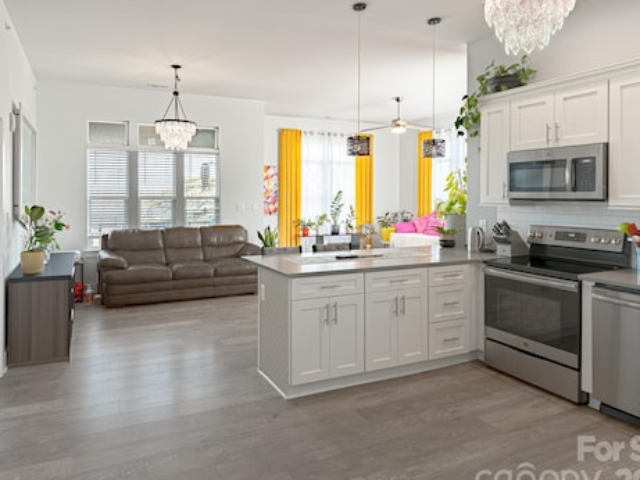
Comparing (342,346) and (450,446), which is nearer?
(450,446)

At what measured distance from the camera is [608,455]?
278 centimetres

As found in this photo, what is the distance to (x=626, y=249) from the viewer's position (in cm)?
366

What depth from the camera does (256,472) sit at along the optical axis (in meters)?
2.44

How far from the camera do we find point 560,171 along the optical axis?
12.2ft

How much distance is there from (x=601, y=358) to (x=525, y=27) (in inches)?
85.0

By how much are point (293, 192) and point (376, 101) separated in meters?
2.56

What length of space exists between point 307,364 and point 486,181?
7.82 ft

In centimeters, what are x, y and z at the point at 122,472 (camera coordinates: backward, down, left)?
(-238, 121, 103)

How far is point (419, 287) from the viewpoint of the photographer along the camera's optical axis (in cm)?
384

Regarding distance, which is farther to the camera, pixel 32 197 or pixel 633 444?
pixel 32 197

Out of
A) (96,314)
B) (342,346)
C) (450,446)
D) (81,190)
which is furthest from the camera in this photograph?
(81,190)

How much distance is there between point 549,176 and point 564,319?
3.65 ft

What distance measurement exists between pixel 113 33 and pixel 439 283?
13.0 feet

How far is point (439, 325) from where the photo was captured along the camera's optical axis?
13.0ft

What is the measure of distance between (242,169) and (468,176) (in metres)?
4.19

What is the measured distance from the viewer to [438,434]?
290cm

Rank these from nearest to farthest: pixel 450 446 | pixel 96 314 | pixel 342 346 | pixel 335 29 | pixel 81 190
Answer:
pixel 450 446 < pixel 342 346 < pixel 335 29 < pixel 96 314 < pixel 81 190

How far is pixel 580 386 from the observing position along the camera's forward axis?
3360 mm

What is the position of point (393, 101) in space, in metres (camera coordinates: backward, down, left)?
(-8.12, -2.40, -1.25)

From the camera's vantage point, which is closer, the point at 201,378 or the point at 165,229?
the point at 201,378

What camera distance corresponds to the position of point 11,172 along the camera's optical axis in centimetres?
409

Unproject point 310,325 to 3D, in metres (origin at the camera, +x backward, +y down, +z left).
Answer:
(-3.34, 0.60, 0.08)
